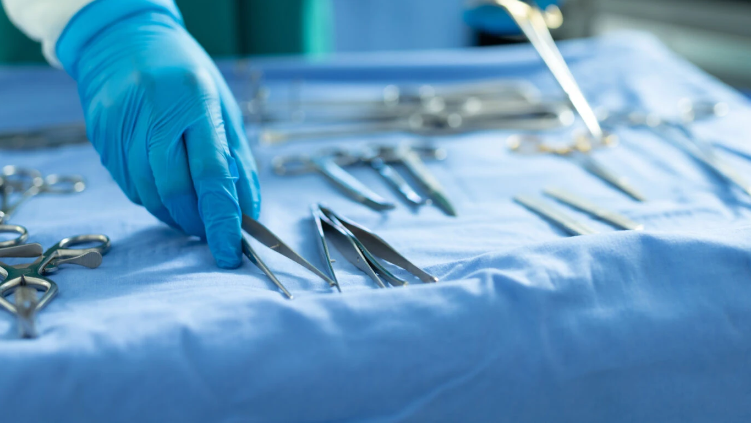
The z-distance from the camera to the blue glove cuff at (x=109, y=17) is 0.668 metres.
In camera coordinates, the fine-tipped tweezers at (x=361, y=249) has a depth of 0.610 metres.
